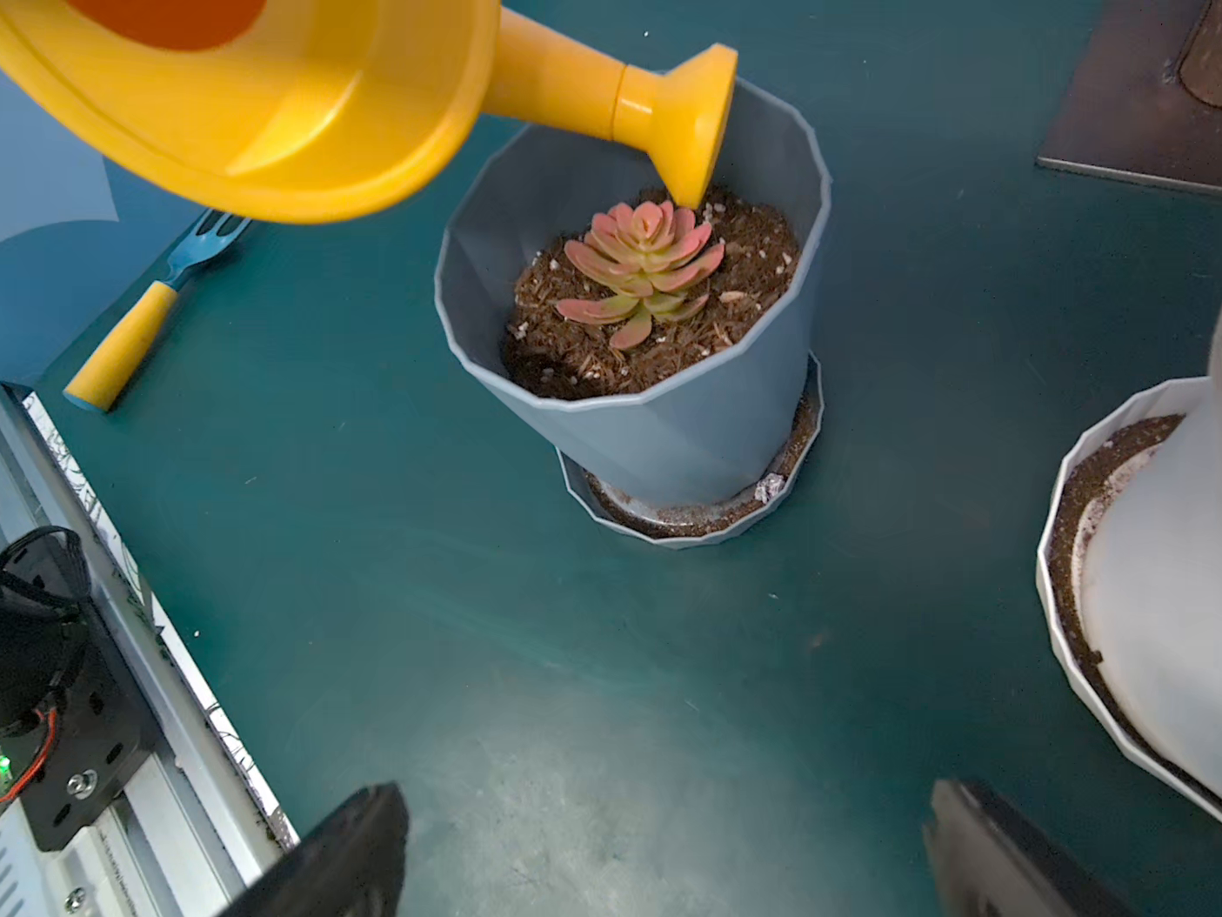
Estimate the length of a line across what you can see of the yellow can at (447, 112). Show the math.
Physical size ≈ 14.9 cm
Opposite edges: (46, 112), (730, 112)
Size in pixels = 730 − 46 = 684 px
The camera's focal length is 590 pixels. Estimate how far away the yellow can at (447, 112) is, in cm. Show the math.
Distance from the camera = focal length × physical size ÷ size in pixels = 590 × 14.9 ÷ 684 = 12.9 cm
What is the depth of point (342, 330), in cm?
41.0
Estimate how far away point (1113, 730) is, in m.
0.210
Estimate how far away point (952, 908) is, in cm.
9.0
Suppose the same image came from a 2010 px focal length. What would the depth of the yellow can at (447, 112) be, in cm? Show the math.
Distance from the camera = focal length × physical size ÷ size in pixels = 2010 × 14.9 ÷ 684 = 43.8 cm
